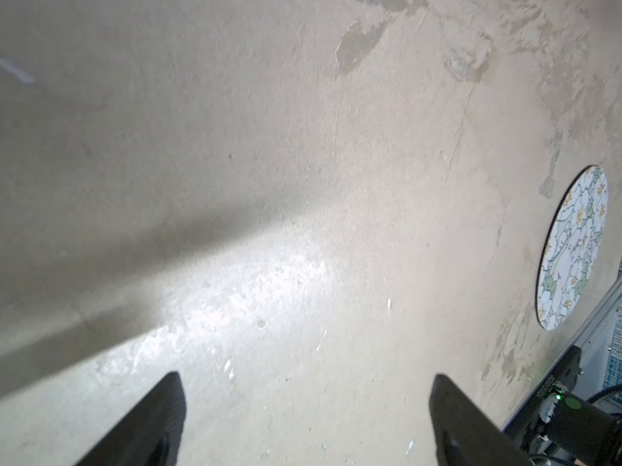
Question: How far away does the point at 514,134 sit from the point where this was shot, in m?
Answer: approx. 0.212 metres

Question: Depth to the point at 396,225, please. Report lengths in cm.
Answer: approx. 16.8 centimetres

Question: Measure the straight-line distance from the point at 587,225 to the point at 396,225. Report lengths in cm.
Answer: approx. 31.8 centimetres

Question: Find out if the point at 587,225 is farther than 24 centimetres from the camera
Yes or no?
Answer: yes

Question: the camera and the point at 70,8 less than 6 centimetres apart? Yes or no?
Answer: no

